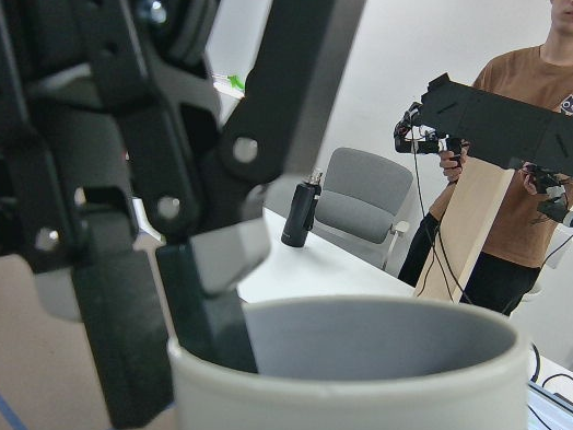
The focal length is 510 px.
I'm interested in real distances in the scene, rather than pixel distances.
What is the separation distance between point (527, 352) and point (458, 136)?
116.8 cm

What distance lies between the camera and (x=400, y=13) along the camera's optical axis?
2.600m

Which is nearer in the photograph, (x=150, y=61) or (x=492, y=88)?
(x=150, y=61)

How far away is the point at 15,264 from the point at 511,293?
138.9 cm

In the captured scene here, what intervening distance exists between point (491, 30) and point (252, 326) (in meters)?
2.559

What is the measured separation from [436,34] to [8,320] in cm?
239.2

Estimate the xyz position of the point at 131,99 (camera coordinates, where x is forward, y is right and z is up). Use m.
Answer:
(0.101, -0.030, 0.023)

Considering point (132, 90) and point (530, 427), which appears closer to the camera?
point (132, 90)

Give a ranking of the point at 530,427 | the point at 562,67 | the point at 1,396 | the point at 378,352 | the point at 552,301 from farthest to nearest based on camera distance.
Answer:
the point at 552,301
the point at 562,67
the point at 530,427
the point at 1,396
the point at 378,352

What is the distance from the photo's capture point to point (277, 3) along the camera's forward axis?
9.5cm

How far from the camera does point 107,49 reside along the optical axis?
9.9 centimetres

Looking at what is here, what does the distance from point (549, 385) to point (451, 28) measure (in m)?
1.908

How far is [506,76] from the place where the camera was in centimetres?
160.6

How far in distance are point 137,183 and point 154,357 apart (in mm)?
40

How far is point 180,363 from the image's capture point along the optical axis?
112 millimetres

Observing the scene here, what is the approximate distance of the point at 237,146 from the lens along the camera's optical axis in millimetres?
101

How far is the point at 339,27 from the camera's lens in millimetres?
99

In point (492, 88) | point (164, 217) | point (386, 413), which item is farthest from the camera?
point (492, 88)

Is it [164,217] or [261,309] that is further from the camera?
[261,309]

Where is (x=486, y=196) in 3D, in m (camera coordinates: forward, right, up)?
(1.181, 0.471, 0.044)

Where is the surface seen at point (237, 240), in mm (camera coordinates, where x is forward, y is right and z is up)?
(110, -11, -5)

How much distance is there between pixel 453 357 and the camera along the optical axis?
151 mm

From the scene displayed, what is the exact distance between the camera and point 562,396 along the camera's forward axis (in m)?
1.029
